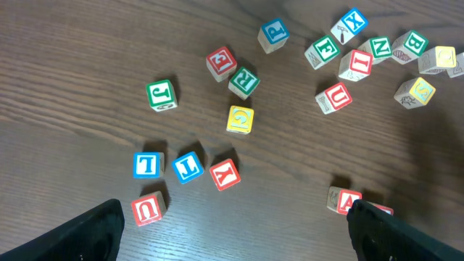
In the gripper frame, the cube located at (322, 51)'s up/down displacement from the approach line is 3.0 cm up.
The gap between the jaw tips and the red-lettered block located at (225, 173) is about 19.2 cm.
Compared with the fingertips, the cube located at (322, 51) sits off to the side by 11.8 cm right.
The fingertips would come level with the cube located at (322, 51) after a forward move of 25.5 cm.
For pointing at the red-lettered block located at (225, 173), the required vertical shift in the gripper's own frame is down.
